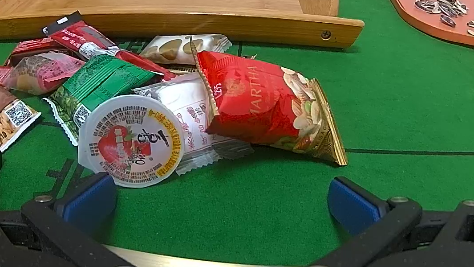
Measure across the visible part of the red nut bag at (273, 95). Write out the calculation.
Real size ~ 4.1 cm
Edges: (261, 145), (281, 66)
Size in pixels = sqrt((281 - 261)**2 + (145 - 66)**2) = 81 px
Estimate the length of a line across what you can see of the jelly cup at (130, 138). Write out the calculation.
Real size ~ 4.7 cm
Edges: (88, 115), (178, 165)
Size in pixels = sqrt((178 - 88)**2 + (165 - 115)**2) = 103 px
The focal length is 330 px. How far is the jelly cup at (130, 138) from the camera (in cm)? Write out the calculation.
Depth = focal length * real size / size in pixels = 330 * 4.7 / 103 = 15.1 cm
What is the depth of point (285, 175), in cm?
16.3
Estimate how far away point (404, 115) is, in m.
0.202
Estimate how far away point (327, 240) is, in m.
0.135
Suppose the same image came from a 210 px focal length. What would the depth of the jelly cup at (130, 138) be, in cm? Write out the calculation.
Depth = focal length * real size / size in pixels = 210 * 4.7 / 103 = 9.6 cm
